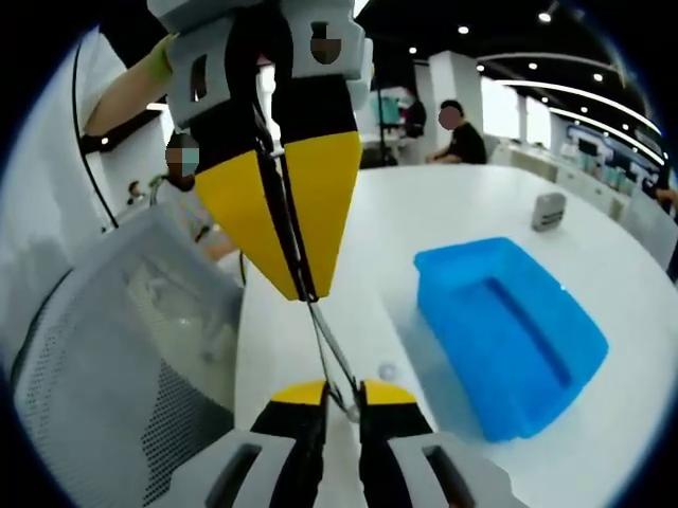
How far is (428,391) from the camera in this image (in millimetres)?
140

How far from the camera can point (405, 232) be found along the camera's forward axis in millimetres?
329

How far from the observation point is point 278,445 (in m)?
0.048

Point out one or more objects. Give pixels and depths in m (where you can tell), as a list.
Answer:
- table [445,212]: 0.377 m
- container [477,329]
- tweezers [326,341]
- washer [388,372]: 0.158 m

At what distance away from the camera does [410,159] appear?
1991mm

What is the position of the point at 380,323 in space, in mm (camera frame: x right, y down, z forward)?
(35, 47, 199)

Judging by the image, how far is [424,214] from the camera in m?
0.375

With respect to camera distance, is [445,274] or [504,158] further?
[504,158]

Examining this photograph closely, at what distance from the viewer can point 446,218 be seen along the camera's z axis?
35.5cm

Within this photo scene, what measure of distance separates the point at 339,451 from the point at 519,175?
106.6 cm

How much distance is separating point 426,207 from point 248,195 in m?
0.404

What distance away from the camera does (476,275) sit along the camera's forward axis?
0.210 m

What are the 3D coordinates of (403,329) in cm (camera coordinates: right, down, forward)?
(5.4, 5.2, 19.0)

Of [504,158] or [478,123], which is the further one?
[478,123]

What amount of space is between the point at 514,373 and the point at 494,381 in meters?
0.064

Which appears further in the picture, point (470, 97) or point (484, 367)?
point (470, 97)

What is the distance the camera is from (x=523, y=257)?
16.9 cm

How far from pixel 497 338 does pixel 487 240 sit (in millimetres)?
97
